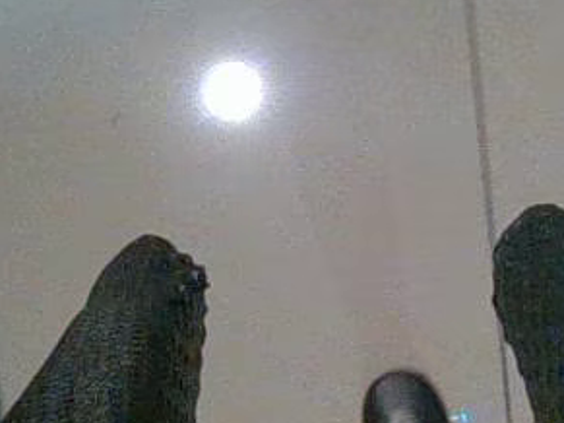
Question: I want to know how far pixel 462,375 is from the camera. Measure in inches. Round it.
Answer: about 25 inches

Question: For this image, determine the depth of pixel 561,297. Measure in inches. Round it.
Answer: about 3 inches

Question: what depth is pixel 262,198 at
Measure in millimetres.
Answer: about 681 millimetres

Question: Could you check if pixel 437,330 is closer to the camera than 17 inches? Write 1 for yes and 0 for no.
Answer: 0

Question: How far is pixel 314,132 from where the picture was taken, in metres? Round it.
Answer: about 0.69 metres

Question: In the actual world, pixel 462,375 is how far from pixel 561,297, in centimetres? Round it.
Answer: about 58 centimetres

